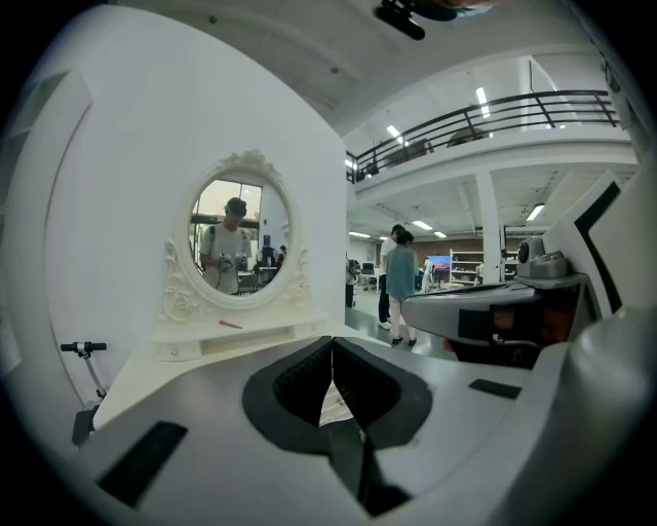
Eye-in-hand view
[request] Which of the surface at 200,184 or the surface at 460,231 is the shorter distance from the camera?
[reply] surface at 200,184
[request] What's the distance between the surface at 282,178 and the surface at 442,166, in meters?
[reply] 2.46
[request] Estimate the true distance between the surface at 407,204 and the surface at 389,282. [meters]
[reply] 2.41
